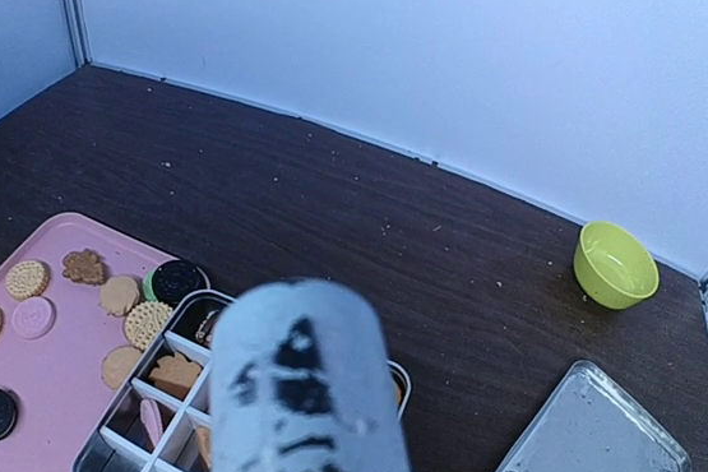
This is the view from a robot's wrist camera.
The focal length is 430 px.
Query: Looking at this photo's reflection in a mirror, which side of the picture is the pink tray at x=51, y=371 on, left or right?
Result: right
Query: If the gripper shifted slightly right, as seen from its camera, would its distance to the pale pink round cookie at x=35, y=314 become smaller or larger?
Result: larger
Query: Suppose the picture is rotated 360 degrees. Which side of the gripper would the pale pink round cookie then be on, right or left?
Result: left
